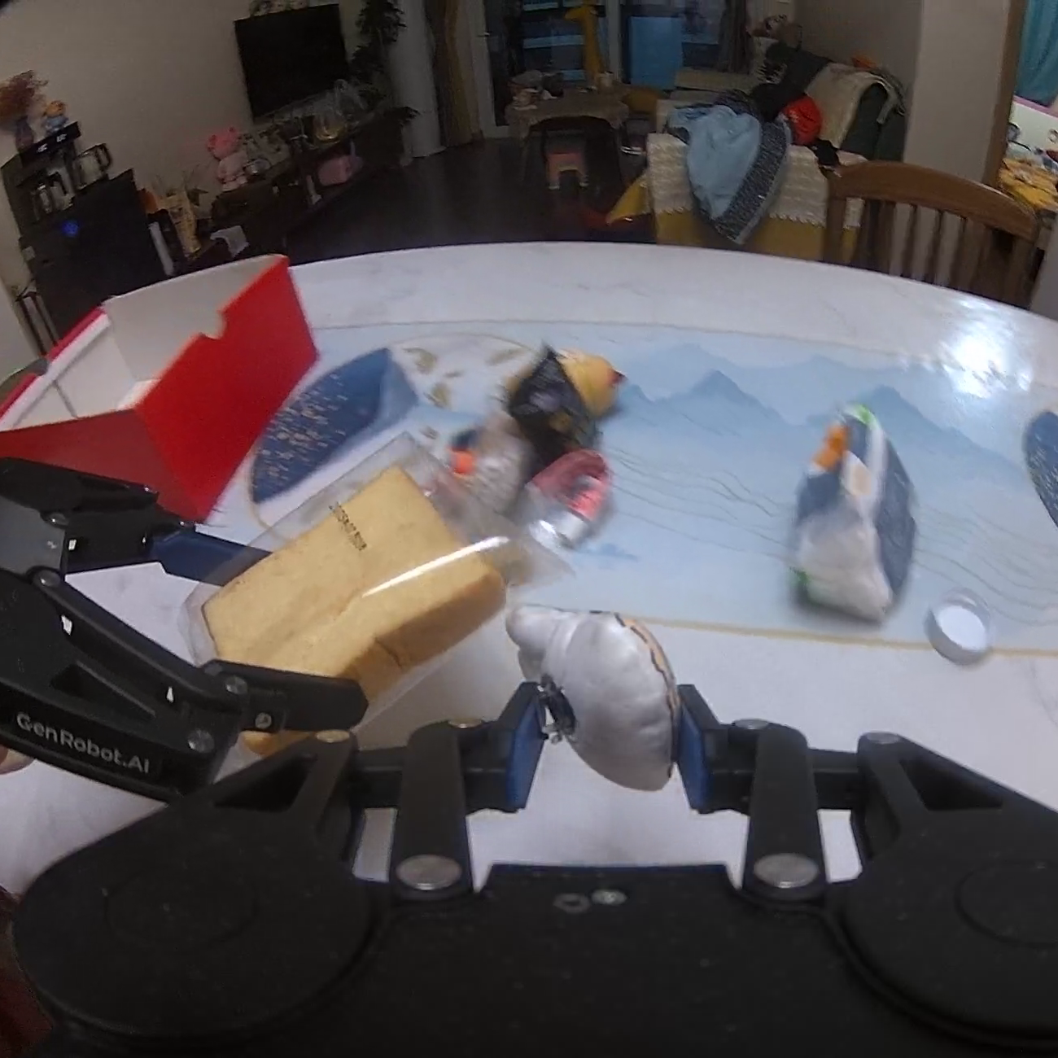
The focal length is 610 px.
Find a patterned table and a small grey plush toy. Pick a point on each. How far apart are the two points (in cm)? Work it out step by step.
Patterned table: at (706, 294), depth ~ 52.7 cm
Small grey plush toy: at (616, 692), depth ~ 12.2 cm
Difference across the image ~ 28.7 cm
Depth difference = 52.7 - 12.2 = 40.5 cm
Total distance = sqrt(difference across the image**2 + depth difference**2) = sqrt(28.7**2 + 40.5**2) = 49.6 cm
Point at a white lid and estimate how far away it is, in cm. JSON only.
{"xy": [962, 623], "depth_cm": 29.2}
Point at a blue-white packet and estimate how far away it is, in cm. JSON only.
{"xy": [860, 505], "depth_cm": 25.6}
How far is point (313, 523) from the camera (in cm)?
20.3
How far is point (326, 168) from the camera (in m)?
2.886
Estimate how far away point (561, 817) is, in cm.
24.3
